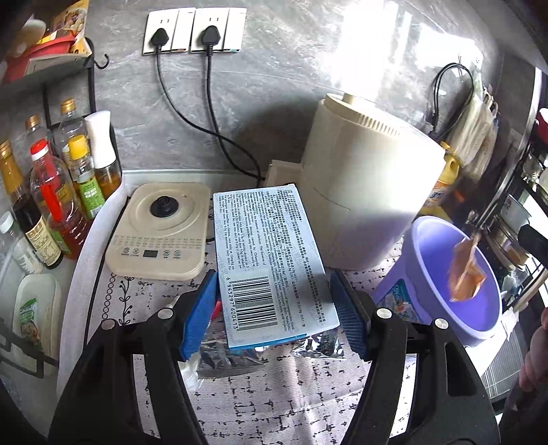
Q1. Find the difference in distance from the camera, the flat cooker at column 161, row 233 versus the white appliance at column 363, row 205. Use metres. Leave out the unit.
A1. 0.055

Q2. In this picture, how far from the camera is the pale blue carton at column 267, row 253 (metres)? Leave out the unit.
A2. 0.123

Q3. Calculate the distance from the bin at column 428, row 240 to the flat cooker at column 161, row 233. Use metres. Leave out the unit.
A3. 0.423

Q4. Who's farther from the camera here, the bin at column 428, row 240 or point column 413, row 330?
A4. bin at column 428, row 240

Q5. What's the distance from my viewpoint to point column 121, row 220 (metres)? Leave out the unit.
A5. 0.310

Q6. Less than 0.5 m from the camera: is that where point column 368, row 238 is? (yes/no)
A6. yes

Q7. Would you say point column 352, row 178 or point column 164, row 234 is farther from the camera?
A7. point column 164, row 234

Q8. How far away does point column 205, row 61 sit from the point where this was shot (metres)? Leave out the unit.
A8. 0.273

